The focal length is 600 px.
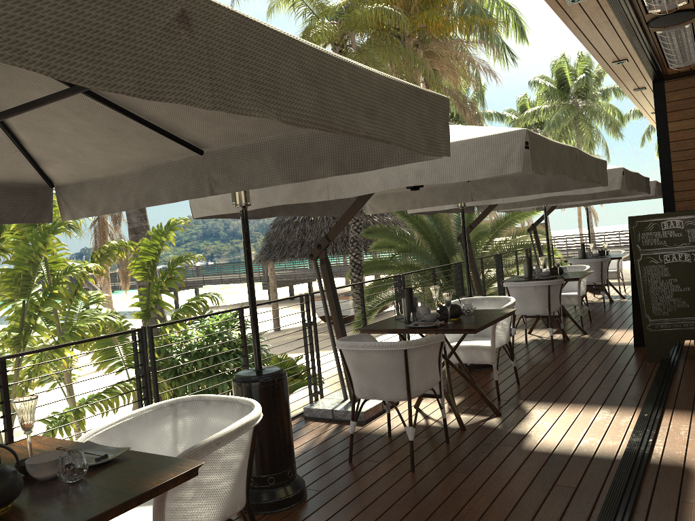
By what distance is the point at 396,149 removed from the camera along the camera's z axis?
2.23 m

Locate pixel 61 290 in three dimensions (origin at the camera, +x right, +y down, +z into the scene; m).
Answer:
(-3.63, 0.52, 7.63)

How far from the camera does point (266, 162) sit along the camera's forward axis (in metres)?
2.57

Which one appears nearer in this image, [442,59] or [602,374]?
[602,374]

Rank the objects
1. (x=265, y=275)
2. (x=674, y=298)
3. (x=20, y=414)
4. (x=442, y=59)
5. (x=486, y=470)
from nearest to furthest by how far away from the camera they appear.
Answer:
(x=20, y=414) < (x=486, y=470) < (x=674, y=298) < (x=442, y=59) < (x=265, y=275)

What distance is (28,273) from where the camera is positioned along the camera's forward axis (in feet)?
25.1

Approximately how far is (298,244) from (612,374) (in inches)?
731

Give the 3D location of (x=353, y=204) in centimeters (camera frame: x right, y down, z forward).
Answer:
(5, -36, 488)

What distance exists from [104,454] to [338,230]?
314 cm

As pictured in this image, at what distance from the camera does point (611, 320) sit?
8210 mm

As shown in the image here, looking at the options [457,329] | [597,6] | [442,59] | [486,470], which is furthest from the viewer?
[442,59]

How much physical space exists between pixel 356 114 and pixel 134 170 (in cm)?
183

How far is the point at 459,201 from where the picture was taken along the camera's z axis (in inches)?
223

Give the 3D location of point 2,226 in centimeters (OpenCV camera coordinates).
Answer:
(-1666, -110, 2904)

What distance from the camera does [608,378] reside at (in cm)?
524

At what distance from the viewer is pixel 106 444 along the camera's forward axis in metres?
2.39

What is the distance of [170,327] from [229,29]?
29.3ft

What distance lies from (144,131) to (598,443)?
3.20m

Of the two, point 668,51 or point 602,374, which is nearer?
point 602,374

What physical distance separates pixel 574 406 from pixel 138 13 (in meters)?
4.42

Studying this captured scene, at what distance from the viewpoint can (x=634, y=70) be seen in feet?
21.6

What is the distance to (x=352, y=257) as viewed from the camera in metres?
14.4

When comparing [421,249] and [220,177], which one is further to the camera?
[421,249]
